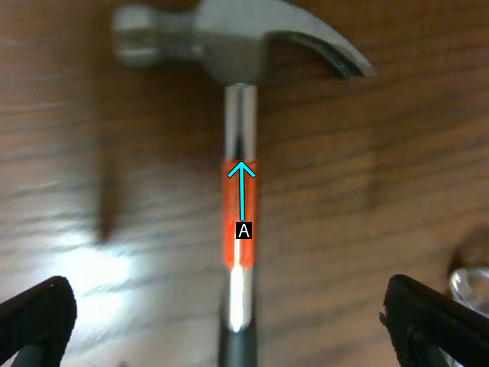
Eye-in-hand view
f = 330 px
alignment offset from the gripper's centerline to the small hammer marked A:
0.6 cm right and 3.5 cm up
